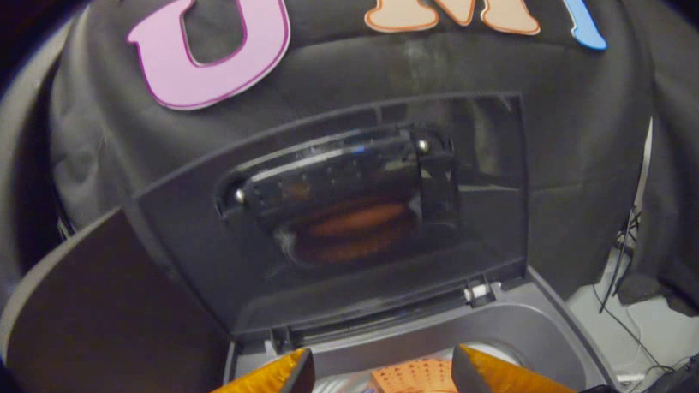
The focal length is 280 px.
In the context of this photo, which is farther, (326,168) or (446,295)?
(446,295)

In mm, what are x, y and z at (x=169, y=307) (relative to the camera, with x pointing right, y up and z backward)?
(-189, -117, -221)

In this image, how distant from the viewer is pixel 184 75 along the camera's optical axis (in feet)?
1.14

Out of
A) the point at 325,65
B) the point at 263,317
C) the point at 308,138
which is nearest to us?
the point at 308,138

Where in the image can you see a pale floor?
(652,334)

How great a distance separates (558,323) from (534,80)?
17.32 inches

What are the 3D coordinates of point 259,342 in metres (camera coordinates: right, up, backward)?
(-0.109, -0.185, -0.268)

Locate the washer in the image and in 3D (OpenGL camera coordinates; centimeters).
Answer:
(558, 334), at (19.7, -14.2, -17.9)

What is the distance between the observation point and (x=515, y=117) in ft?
0.66

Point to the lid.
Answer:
[343, 205]

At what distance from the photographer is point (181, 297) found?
24.5 cm

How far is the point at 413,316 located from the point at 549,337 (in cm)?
15.0

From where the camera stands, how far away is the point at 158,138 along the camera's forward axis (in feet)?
1.27

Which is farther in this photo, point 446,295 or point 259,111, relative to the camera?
point 259,111

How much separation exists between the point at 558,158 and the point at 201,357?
2.217 ft

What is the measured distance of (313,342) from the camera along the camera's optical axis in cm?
26.0

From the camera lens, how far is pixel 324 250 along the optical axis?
0.24m

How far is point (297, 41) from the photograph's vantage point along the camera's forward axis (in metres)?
0.34

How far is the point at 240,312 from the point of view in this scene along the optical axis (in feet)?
0.85

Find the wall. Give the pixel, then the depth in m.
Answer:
(583,137), 0.420 m

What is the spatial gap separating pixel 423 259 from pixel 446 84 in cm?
30.4
